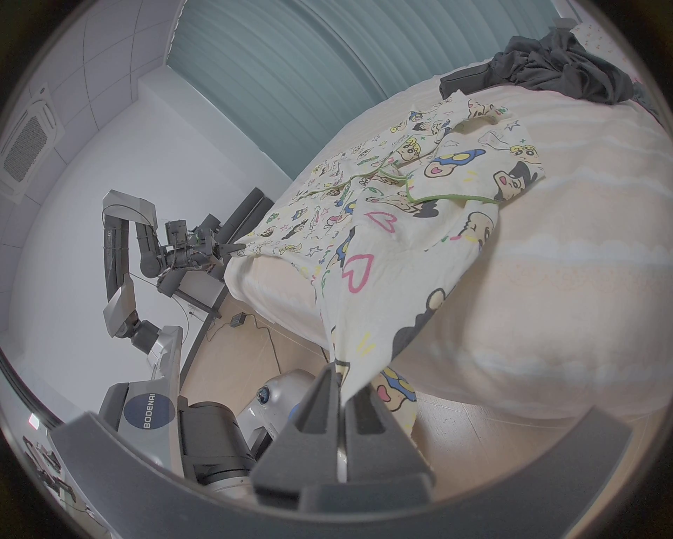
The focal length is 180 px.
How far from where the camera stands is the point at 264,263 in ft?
1.29

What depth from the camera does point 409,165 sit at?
23.4cm

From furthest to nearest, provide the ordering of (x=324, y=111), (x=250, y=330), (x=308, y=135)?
(x=308, y=135)
(x=324, y=111)
(x=250, y=330)

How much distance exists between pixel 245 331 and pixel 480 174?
4.830 feet

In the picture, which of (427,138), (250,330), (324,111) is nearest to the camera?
(427,138)

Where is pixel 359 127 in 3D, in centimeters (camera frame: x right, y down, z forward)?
(11.5, -69.2, 74.0)

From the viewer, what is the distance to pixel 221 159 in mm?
1758

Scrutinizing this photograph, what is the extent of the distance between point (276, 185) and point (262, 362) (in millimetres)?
2171

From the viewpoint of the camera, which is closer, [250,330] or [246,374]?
[246,374]

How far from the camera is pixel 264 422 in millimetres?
332

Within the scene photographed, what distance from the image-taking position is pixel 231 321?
144.7 cm

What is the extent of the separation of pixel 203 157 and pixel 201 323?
6.582ft

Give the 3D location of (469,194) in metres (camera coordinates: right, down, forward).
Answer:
(0.088, -0.049, 0.098)

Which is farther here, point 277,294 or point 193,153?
point 193,153

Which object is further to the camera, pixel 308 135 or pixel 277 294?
pixel 308 135

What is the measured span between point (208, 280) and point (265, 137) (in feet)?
6.20

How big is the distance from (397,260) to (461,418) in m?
0.48

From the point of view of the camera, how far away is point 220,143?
1693 mm

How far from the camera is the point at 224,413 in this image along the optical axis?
0.798 ft

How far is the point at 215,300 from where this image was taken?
1.99 metres

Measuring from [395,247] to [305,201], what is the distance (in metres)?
0.40

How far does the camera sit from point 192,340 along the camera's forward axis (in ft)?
5.89

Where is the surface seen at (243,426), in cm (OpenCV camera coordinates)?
(-25.2, 42.6, 36.3)
